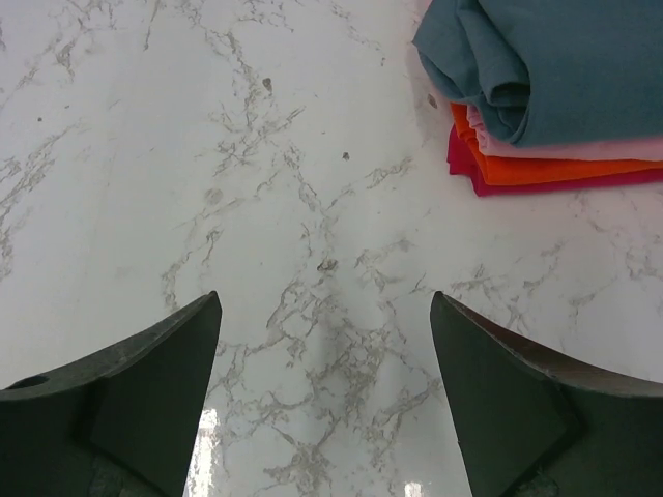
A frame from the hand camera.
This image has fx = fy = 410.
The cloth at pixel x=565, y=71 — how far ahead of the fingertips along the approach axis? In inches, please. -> About 3.8 inches.
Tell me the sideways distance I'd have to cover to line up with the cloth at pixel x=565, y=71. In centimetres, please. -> Right 10.9 centimetres.
